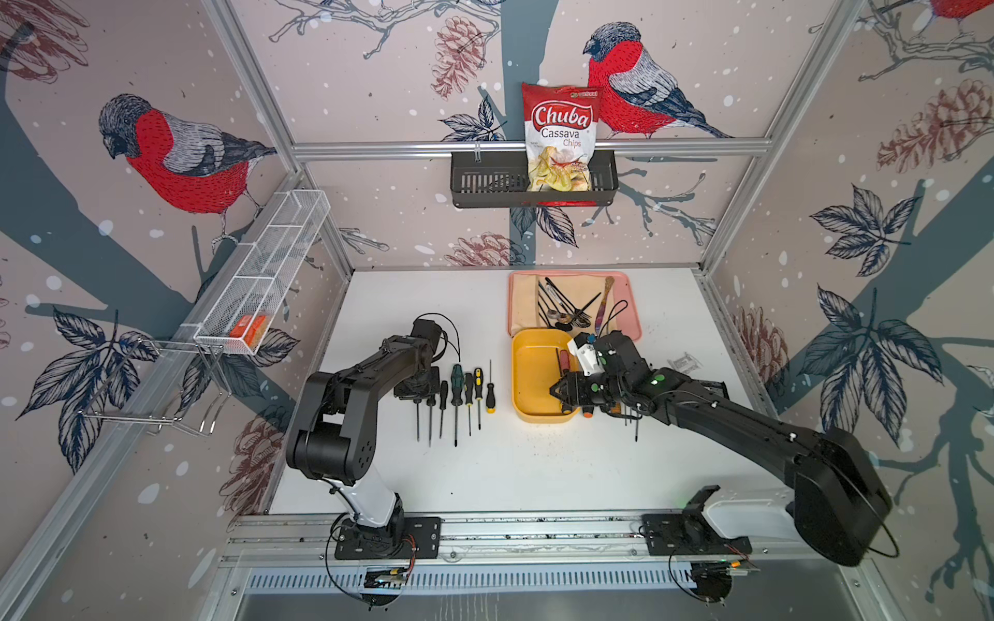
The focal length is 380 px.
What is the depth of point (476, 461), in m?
0.847
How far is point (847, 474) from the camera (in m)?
0.454
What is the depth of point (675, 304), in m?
1.139
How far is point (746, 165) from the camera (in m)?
1.015
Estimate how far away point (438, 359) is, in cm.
84.6
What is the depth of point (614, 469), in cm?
83.2
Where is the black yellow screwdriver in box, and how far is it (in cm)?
(469, 400), 92.9 cm
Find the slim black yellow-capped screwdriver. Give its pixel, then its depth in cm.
(491, 409), 90.6 cm
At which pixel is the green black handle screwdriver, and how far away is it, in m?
(456, 402), 0.918 m
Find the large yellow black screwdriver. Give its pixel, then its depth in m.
(479, 393), 0.943 m
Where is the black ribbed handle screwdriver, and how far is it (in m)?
(442, 405), 0.924 m
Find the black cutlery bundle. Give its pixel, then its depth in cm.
(559, 314), 109.8 cm
